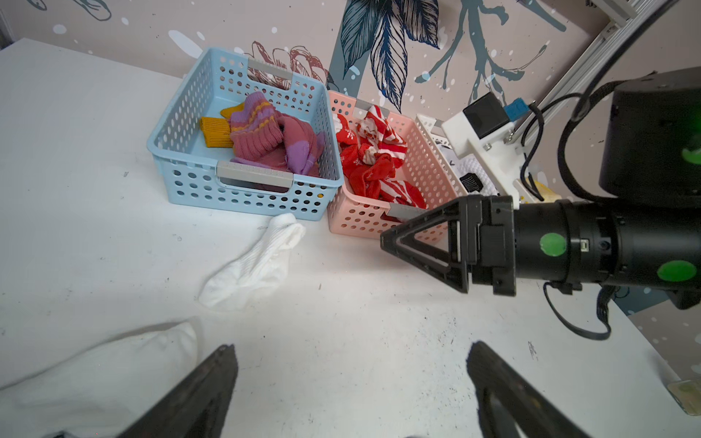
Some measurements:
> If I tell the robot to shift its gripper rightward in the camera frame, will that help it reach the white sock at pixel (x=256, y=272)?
no
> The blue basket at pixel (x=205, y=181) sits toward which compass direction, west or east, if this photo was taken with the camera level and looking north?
west
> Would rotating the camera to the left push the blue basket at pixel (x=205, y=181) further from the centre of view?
no
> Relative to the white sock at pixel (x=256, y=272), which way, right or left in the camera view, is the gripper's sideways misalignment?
right
